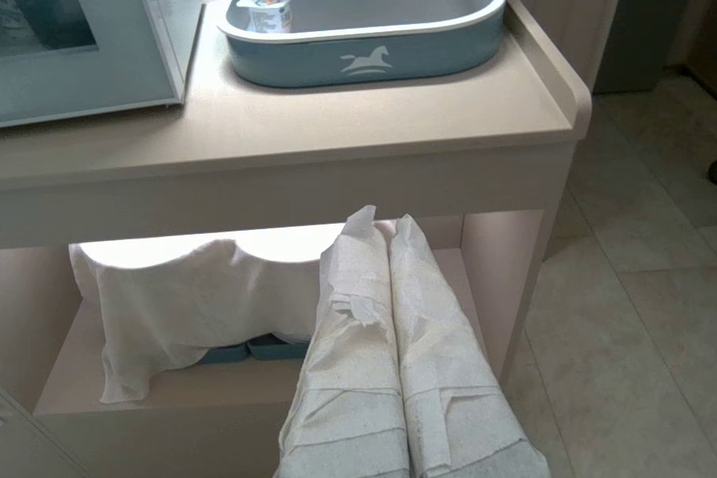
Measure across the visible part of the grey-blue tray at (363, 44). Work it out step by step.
Actual size: about 31.3 cm
Opposite edges: (228, 44), (500, 44)
Apparent size = 500 - 228 = 272 px
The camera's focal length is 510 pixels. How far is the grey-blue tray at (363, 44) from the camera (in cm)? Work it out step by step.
Depth = focal length * actual size / apparent size = 510 * 31.3 / 272 = 58.7 cm
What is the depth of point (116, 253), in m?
0.79
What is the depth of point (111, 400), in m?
0.90
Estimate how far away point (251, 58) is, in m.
0.57
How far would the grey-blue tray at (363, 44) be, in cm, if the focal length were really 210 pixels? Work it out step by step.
Depth = focal length * actual size / apparent size = 210 * 31.3 / 272 = 24.2 cm
